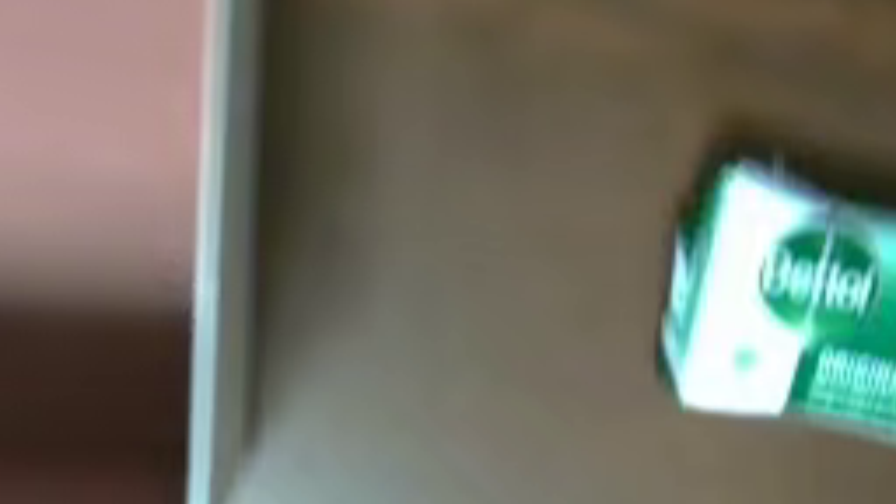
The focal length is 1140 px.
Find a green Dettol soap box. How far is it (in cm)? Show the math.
Location: (862, 316)
Edge pixels: (839, 424), (884, 212)
Size in the image = √((884 - 839)² + (424 - 212)²) = 217 px
Actual size ≈ 5.0 cm
Depth = focal length · actual size / size in the image = 1140 · 5.0 / 217 = 26.3 cm
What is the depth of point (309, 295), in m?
0.288
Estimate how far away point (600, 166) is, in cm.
28.6
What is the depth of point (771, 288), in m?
0.259
